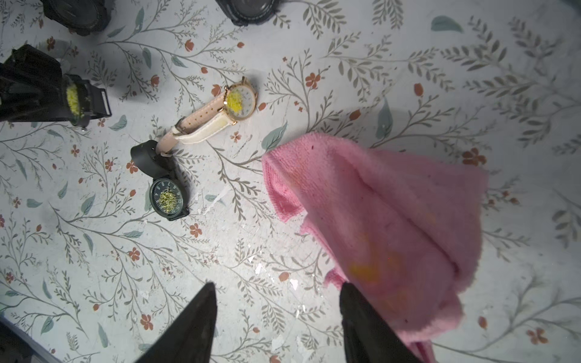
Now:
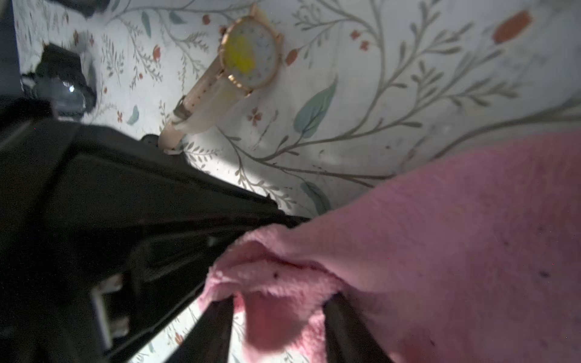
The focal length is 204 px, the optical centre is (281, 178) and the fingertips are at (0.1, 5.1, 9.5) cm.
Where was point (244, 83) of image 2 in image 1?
[234, 116]
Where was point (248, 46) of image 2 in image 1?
[239, 97]
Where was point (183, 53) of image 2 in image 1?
[182, 86]
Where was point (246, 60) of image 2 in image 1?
[237, 104]
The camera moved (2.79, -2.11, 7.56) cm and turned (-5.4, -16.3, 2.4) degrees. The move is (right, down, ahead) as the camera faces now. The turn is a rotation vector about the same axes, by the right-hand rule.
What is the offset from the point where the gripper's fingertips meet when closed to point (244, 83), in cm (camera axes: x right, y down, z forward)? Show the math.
In image 1: (234, 116)
Lens distortion: small
Without the rotation = (234, 116) rotated by (5.4, 16.3, -2.4) degrees = (289, 97)
Parallax in x = 289 - 244 = 45 px
Pixels from centre = 289 - 281 = 8 px
Depth = (focal length × move right - pixels from centre × move ahead) / parallax = (204 × 2.79 - 8 × 7.56) / 45 = (569.16 - 60.48) / 45 = 508.68 / 45 = 11.3 cm
Right of the camera ≈ -2.0 cm
Down from the camera ≈ -4.9 cm
Offset = (right, down, depth) - fingertips = (-2.0, -4.9, 11.3) - (0.1, 5.1, 9.5) = (-2.1, -10.0, 1.8) cm
Between the fingers? no
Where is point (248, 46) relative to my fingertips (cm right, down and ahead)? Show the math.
In image 1: (239, 97)
Lens distortion: small
Without the rotation = (239, 97) rotated by (5.4, 16.3, -2.4) degrees = (293, 76)
Parallax in x = 293 - 248 = 45 px
Pixels from centre = 293 - 281 = 12 px
Depth = (focal length × move right - pixels from centre × move ahead) / parallax = (204 × 2.79 - 12 × 7.56) / 45 = (569.16 - 90.72) / 45 = 478.44 / 45 = 10.6 cm
Right of the camera ≈ -1.7 cm
Down from the camera ≈ -6.4 cm
Offset = (right, down, depth) - fingertips = (-1.7, -6.4, 10.6) - (0.1, 5.1, 9.5) = (-1.8, -11.5, 1.1) cm
Between the fingers? no
